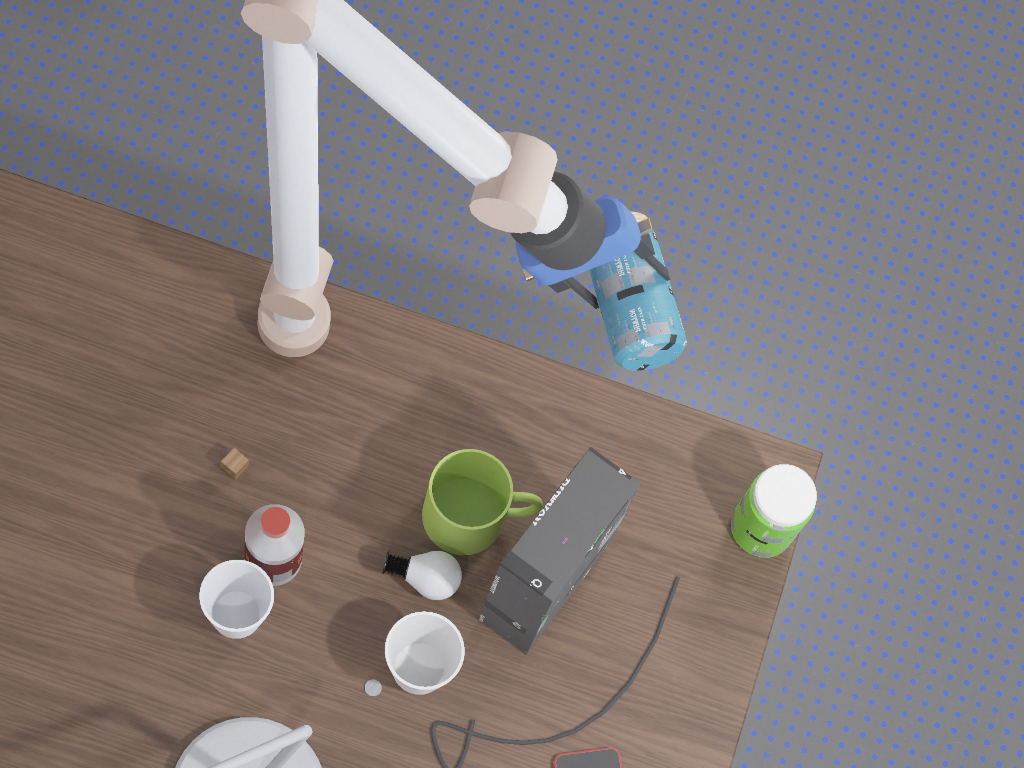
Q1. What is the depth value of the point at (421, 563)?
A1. Along the camera's viewing axis, the point at (421, 563) is 2.57 m out.

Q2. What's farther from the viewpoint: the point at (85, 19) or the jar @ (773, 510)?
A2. Of the pair the point at (85, 19) and the jar @ (773, 510), the one farther out is the point at (85, 19).

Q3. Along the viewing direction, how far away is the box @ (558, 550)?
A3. The box @ (558, 550) is at a depth of 2.40 m.

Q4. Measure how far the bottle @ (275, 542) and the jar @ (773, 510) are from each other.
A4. Measured point to point, the bottle @ (275, 542) and the jar @ (773, 510) are 0.52 m apart.

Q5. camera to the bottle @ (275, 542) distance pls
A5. The bottle @ (275, 542) sits 2.48 m from the camera.

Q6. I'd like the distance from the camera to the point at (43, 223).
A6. Relative to the camera, the point at (43, 223) sits at a depth of 2.70 m.

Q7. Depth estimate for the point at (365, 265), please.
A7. The camera depth at the point at (365, 265) is 3.46 m.

